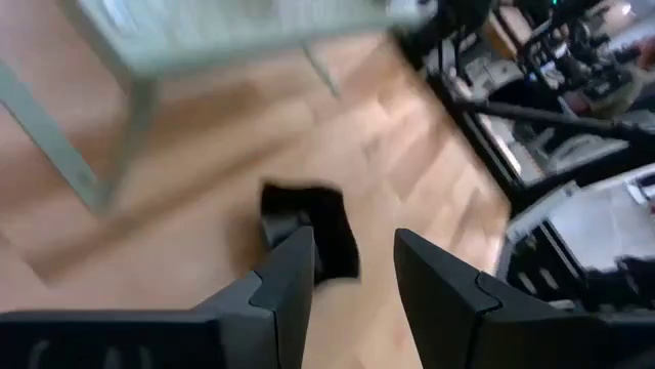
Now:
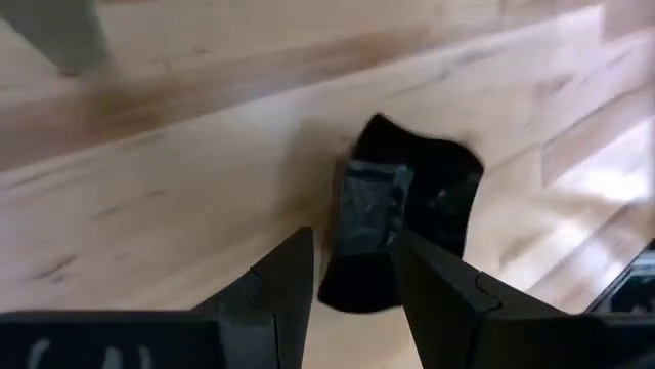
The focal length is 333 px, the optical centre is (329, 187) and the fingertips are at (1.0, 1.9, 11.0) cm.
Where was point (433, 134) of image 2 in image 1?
[305, 186]
